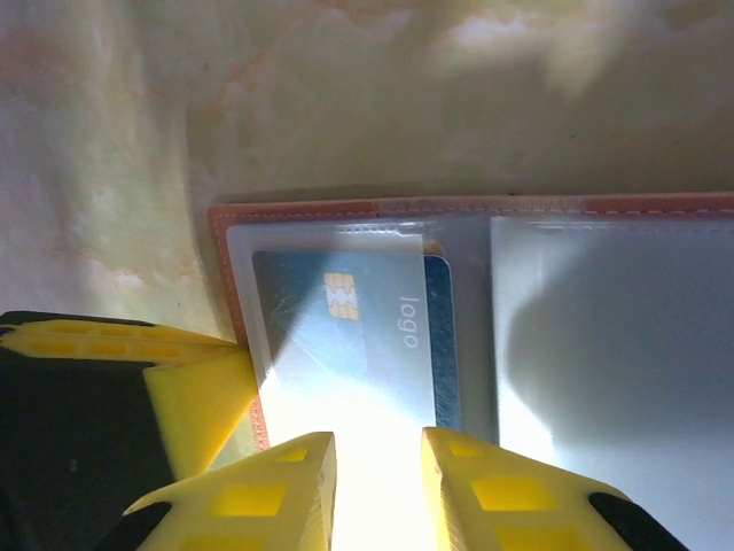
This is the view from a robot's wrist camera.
Teleop question: on the wrist feed, do I drive up or down to aim at the blue chip card at pixel column 345, row 333? Format: JSON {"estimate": "up"}
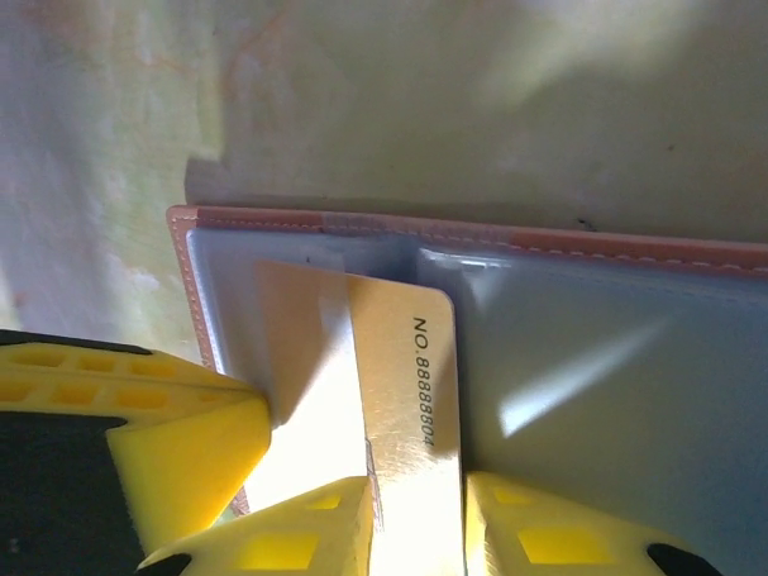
Teleop question: on the wrist feed, do I drive up or down to aim at the pale yellow card at pixel column 394, row 367? Format: JSON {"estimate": "up"}
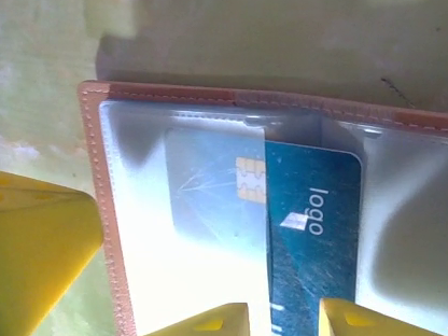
Teleop question: on the wrist feed, do I drive up or down to aim at the pale card at pixel column 204, row 190? Format: JSON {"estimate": "up"}
